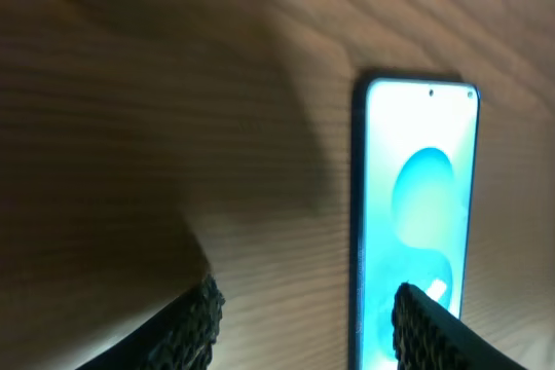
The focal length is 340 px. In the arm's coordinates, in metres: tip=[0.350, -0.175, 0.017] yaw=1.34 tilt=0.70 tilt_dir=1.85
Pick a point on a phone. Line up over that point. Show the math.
Phone: at (414, 112)
Where the gripper would land: (256, 271)
Offset right in the picture ≈ 0.068 m
Offset up in the picture ≈ 0.058 m
Picture right, in the arm's axes = (cos(yaw), sin(yaw)) = (cos(1.34), sin(1.34)) = (0.229, 0.973)
Picture up, in the arm's axes = (-sin(yaw), cos(yaw)) = (-0.973, 0.229)
Move = offset right × picture right + offset up × picture up = 0.068 × (0.229, 0.973) + 0.058 × (-0.973, 0.229) = (-0.041, 0.079) m
Target = tip + move = (0.350, -0.175) + (-0.041, 0.079) = (0.309, -0.096) m
Length of the move = √((-0.041)² + 0.079²) = 0.089 m
Lined up before moving (within 0.02 m)? 0.089 ≥ 0.02, so no
